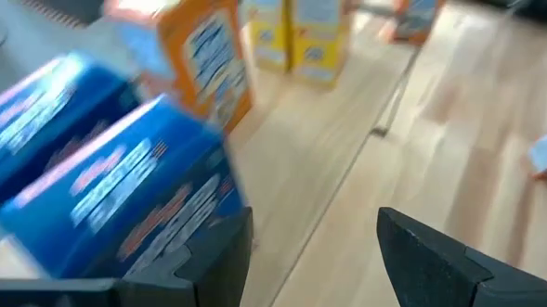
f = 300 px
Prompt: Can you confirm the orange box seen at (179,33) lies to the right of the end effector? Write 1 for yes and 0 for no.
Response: 0

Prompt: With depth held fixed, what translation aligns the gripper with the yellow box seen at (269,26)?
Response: Go 1.2 in to the left and 3.4 in up.

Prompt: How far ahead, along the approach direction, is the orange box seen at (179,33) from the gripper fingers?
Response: I'd say 3.8 in.

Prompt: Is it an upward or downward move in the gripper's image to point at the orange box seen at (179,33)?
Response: I'd say up.

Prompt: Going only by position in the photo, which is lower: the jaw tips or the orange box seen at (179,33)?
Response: The jaw tips are lower in the photo.

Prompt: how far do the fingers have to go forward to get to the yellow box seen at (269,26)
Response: Approximately 8.3 in.

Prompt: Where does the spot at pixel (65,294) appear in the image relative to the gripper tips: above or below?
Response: The spot at pixel (65,294) appears below the gripper tips in the image.

